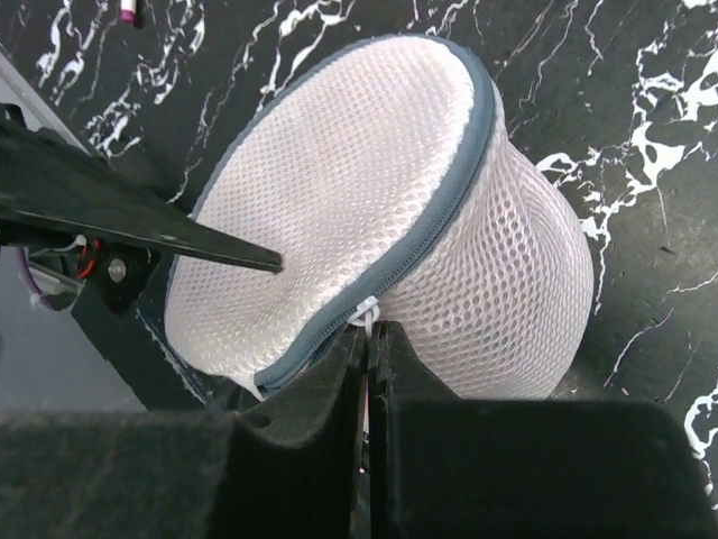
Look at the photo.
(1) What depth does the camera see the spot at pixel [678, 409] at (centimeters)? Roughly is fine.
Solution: 23
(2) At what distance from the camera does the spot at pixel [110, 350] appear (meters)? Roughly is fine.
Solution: 0.44
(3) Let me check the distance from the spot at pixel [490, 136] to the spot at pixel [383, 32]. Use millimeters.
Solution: 213
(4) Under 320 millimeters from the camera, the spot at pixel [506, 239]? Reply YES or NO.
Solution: YES.
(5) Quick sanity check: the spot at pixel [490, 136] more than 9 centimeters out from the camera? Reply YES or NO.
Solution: YES.
